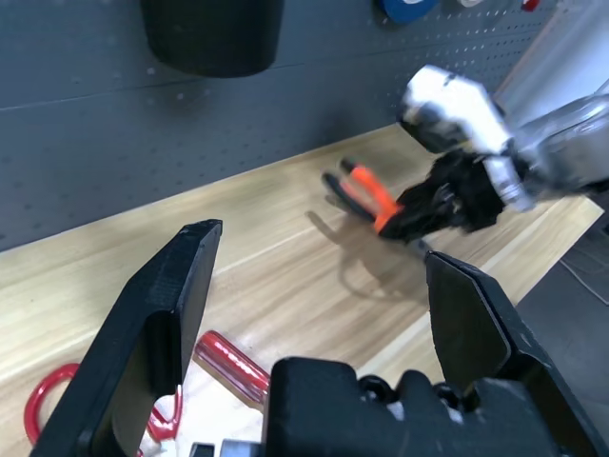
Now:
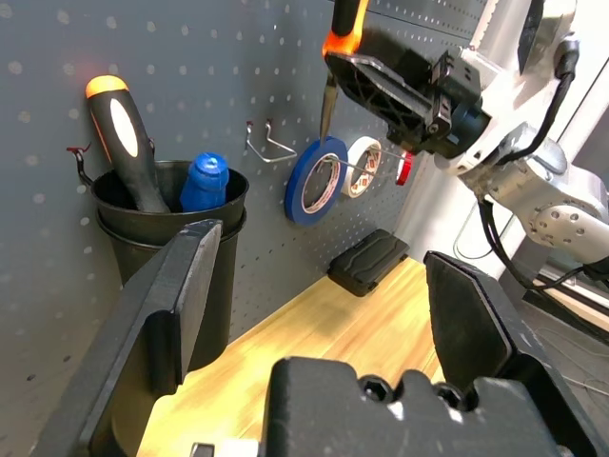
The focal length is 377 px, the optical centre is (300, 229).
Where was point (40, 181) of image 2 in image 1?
out of view
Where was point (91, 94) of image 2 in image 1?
out of view
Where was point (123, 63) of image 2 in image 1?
out of view
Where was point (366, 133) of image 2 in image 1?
out of view
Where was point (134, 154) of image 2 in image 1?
out of view
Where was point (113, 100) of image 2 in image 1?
out of view
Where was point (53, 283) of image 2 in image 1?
out of view
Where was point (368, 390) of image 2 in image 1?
on the gripper
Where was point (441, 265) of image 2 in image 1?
on the gripper
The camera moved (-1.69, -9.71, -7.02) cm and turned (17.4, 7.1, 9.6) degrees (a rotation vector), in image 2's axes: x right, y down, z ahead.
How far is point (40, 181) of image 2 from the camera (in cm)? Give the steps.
In image 1: out of view, so can't triangulate
Estimated depth ≈ 21.6 cm
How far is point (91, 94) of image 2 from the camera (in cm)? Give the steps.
In image 1: out of view, so can't triangulate
Estimated depth ≈ 21.5 cm
